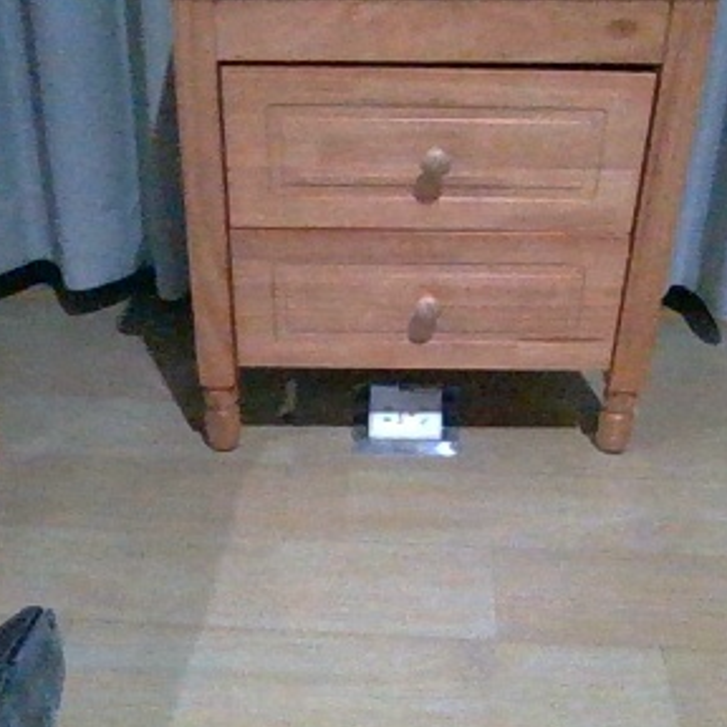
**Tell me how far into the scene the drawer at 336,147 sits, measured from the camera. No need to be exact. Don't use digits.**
eight hundred sixty-four millimetres

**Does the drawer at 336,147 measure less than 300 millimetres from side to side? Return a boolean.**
true

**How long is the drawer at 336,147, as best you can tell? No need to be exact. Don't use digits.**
three hundred sixty-one millimetres

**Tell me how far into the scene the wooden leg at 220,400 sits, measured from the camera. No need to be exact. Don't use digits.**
one thousand six millimetres

